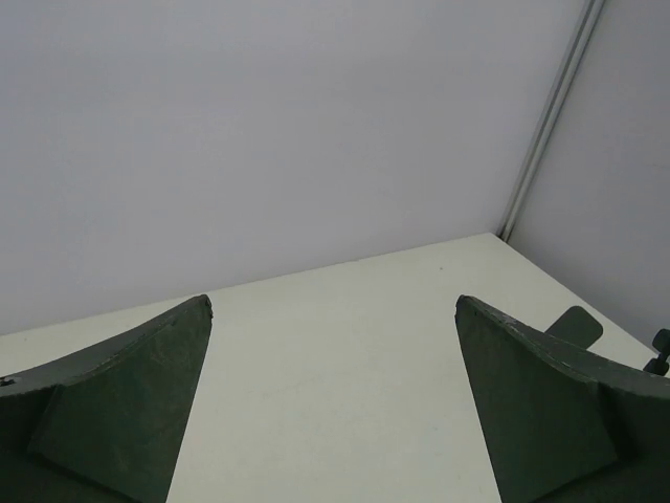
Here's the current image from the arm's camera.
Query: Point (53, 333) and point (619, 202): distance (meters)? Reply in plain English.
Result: I'd say 1.059 meters.
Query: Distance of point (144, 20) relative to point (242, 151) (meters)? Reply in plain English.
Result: I'd say 0.209 meters.
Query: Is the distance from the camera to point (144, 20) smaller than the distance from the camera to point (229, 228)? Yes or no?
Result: Yes.
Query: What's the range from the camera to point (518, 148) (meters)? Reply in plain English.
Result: That's 0.933 meters.
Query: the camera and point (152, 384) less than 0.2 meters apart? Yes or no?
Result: Yes.
